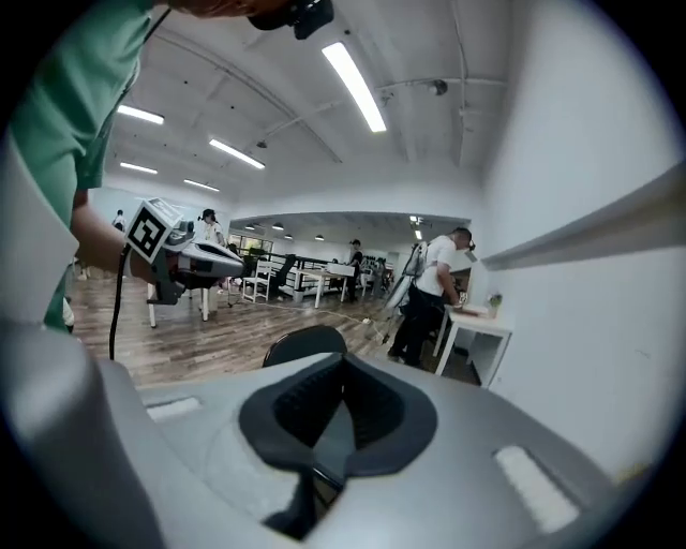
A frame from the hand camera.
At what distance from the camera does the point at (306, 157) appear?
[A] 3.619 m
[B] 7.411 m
[A]
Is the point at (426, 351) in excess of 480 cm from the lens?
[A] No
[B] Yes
[A]
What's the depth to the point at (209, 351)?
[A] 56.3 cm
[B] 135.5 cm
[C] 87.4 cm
[B]
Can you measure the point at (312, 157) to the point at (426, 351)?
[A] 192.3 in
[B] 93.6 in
[A]
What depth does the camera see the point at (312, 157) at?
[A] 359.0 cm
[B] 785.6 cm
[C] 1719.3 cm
[A]
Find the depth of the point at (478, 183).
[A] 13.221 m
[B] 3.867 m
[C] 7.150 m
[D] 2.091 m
[D]
